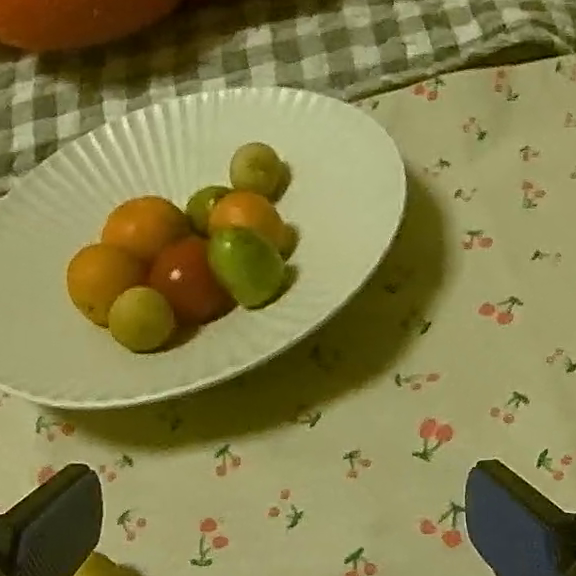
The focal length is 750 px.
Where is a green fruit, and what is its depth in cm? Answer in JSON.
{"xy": [242, 257], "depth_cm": 29.3}
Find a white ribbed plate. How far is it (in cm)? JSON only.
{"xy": [20, 324], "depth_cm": 31.9}
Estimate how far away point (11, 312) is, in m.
0.33
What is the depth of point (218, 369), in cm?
26.1
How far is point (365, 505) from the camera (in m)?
0.25
